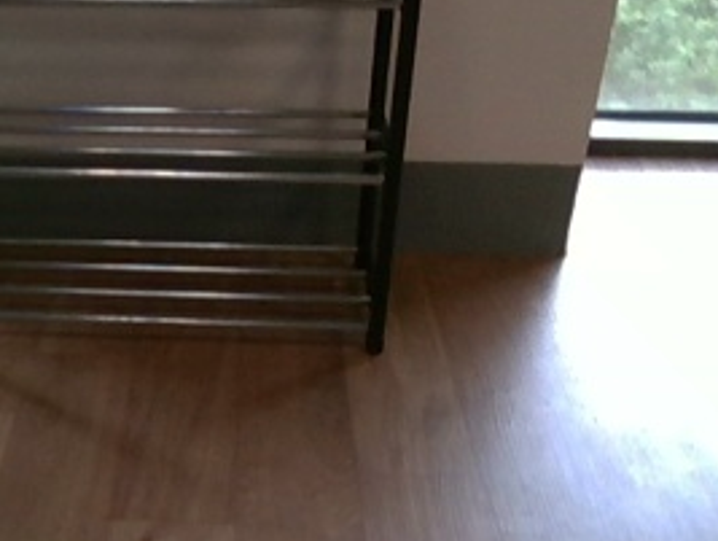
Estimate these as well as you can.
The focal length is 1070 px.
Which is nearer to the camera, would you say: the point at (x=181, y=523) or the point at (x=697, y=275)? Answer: the point at (x=181, y=523)
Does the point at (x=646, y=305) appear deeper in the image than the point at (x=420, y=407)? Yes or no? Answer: yes
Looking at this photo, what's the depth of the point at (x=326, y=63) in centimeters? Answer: 119.3 cm
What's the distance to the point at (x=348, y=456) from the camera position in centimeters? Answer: 97.0 cm
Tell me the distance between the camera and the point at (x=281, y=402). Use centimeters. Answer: 104.1 cm
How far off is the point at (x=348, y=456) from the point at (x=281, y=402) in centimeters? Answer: 10.5 cm
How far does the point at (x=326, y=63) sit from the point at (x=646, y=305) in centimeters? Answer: 44.8 cm
